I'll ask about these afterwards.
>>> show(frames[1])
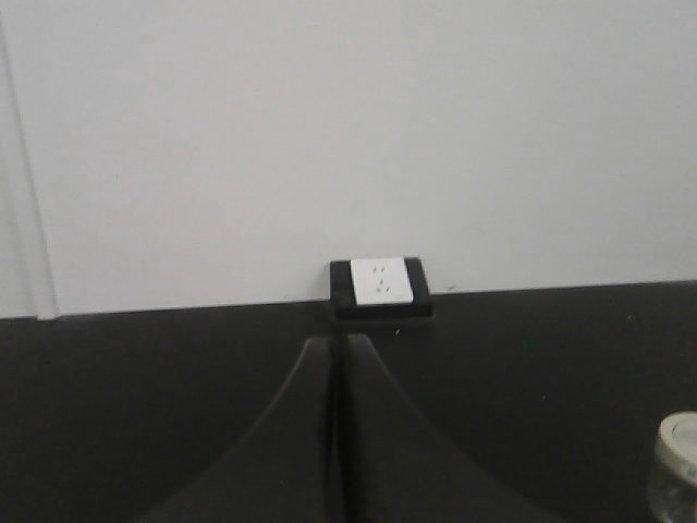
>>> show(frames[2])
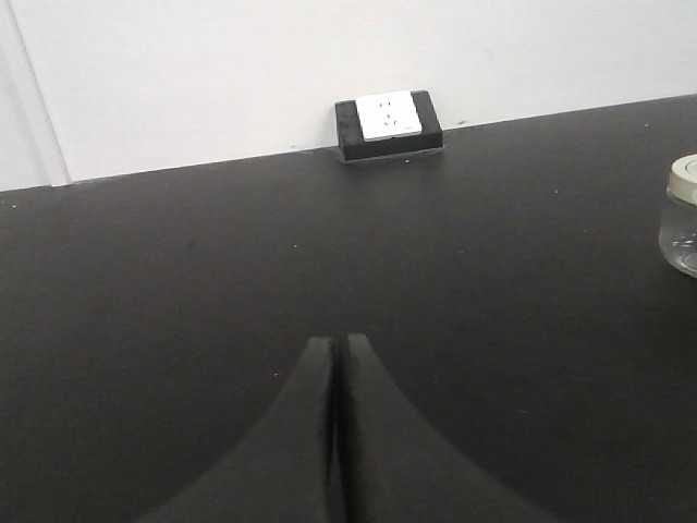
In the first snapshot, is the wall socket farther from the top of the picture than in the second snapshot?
yes
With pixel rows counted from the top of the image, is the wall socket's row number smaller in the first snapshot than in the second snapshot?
no
